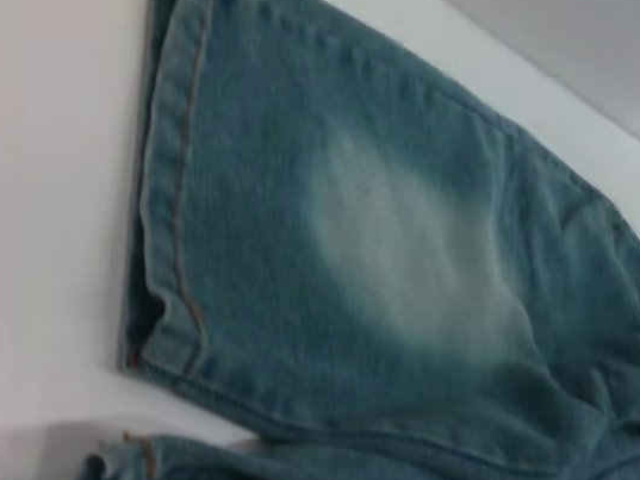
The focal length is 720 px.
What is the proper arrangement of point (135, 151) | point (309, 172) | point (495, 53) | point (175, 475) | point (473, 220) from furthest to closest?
point (495, 53)
point (473, 220)
point (309, 172)
point (135, 151)
point (175, 475)

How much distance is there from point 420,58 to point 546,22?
0.463 feet

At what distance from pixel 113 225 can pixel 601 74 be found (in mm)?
440

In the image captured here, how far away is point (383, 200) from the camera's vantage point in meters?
0.342

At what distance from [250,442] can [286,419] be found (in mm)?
15

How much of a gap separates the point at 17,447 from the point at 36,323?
0.034 meters

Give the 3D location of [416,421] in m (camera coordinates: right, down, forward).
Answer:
(0.038, 0.071, 0.284)

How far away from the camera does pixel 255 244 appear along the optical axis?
10.67 inches

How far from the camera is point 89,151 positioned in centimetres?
23.5

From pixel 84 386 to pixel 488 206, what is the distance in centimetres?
26.6

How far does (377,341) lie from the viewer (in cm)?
30.7

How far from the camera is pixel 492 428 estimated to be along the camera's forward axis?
0.302 m

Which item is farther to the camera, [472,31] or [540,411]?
[472,31]

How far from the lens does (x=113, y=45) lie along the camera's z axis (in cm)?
25.6

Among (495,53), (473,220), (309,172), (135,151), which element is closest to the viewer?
(135,151)

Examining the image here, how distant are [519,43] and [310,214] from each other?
283 millimetres

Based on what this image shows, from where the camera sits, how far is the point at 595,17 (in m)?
0.489

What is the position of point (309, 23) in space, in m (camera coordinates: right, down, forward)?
(-0.005, -0.100, 0.336)

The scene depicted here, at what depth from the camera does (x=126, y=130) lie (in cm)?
24.8

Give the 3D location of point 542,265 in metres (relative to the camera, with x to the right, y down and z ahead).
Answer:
(0.134, 0.015, 0.437)

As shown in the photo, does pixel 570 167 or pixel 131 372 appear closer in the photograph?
pixel 131 372

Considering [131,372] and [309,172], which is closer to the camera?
[131,372]

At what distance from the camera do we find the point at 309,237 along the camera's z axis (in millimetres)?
295
